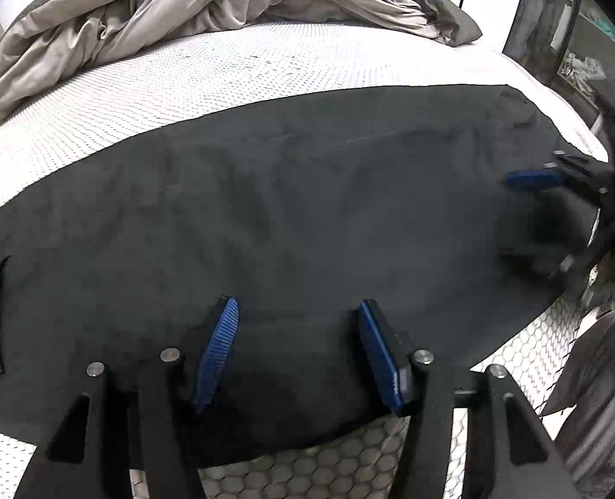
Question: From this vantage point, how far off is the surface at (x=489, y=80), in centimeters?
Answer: 54.5 cm

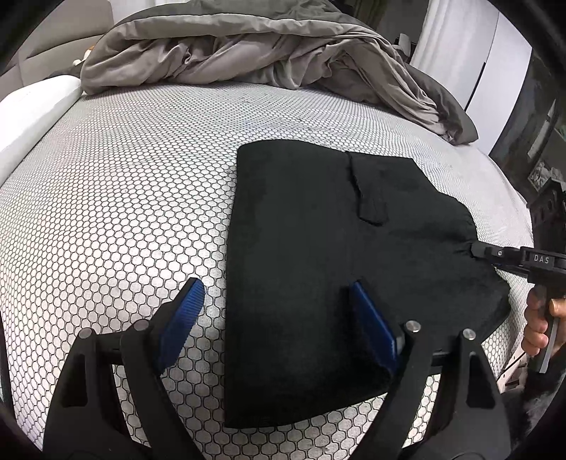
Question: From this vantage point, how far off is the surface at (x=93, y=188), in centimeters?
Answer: 19.5 cm

